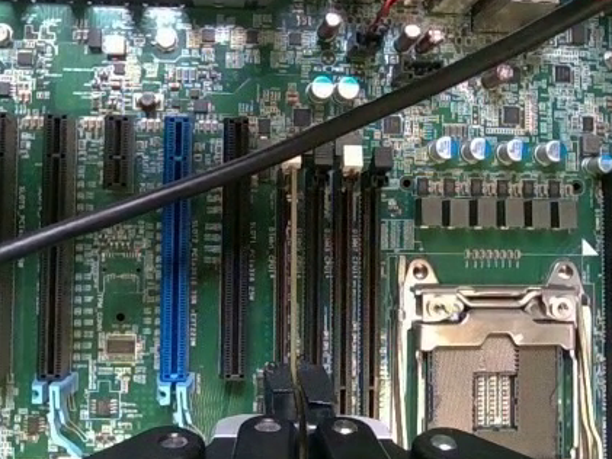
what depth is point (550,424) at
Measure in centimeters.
21.9 cm
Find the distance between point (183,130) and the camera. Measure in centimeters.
19.5 cm
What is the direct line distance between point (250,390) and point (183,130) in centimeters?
9.5 cm
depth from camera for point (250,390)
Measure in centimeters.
20.4 cm
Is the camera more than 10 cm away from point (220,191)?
Yes
